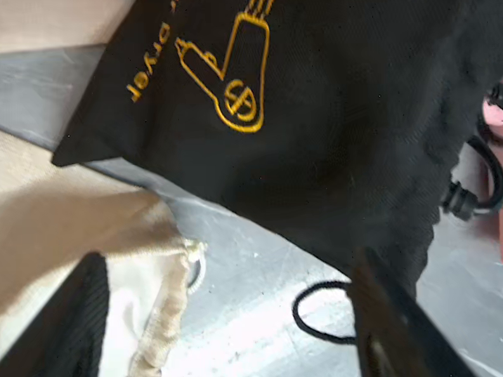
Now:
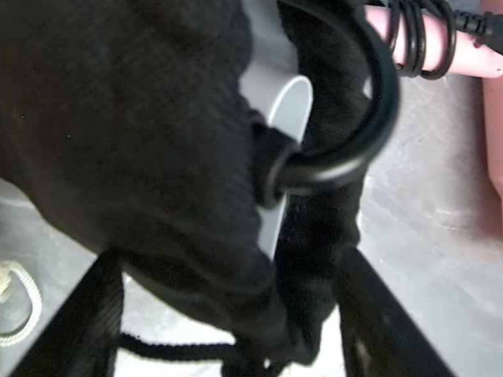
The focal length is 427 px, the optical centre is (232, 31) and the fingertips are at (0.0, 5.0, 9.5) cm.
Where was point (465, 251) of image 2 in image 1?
[470, 245]
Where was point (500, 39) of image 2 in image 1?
out of view
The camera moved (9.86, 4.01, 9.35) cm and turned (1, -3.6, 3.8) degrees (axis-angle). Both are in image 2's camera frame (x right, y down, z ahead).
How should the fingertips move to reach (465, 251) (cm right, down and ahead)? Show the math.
Match in image 1: (470, 245)
Lens distortion: small
With the camera's turn undone = (470, 245) rotated by (-1, 3.6, -3.8) degrees = (524, 245)
Disparity in x = 524 − 465 = 59 px
Pixels from centre = 524 − 232 = 292 px
Depth = (focal length × move right − pixels from centre × move ahead) / disparity = (427 × 9.86 − 292 × 9.35) / 59 = (4210.22 − 2730.2) / 59 = 1480.02 / 59 = 25.1 cm
Right of the camera ≈ 13.7 cm
Down from the camera ≈ 12.1 cm
Offset = (right, down, depth) − fingertips = (13.7, 12.1, 25.1) − (0.0, 5.0, 9.5) = (13.7, 7.1, 15.6) cm
Between the fingers? no
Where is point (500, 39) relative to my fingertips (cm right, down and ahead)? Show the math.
Match in image 1: out of view, so can't triangulate
Depth ≈ 23.1 cm
Right of the camera = (x − centre x) × depth / focal length = (500 − 232) × 23.1 / 427 = 14.5 cm
Down from the camera = (y − centre y) × depth / focal length = (39 − 31) × 23.1 / 427 = 0.4 cm
Offset = (right, down, depth) − fingertips = (14.5, 0.4, 23.1) − (0.0, 5.0, 9.5) = (14.5, -4.6, 13.6) cm
Between the fingers? no
